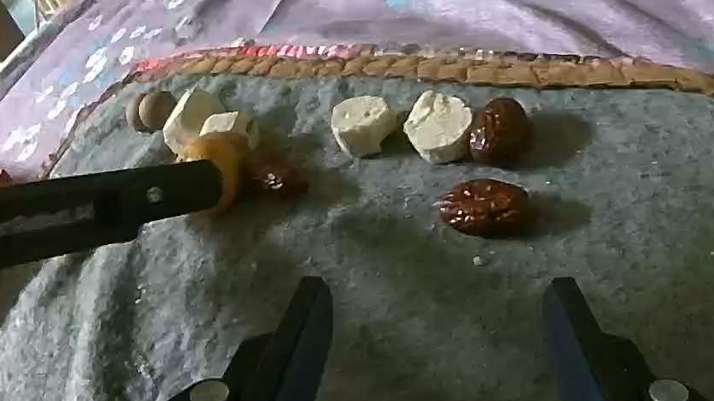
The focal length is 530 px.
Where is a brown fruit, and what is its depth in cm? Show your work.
Location: (483, 208)
Endpoints: (438, 207), (530, 207)
Size in the image = 530 - 438 = 92 px
Real size ≈ 3.1 cm
Distance from the camera = focal length × real size / size in the image = 530 × 3.1 / 92 = 17.9 cm
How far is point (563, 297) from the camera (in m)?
0.11
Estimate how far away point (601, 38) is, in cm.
23.3
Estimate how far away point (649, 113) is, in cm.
18.9
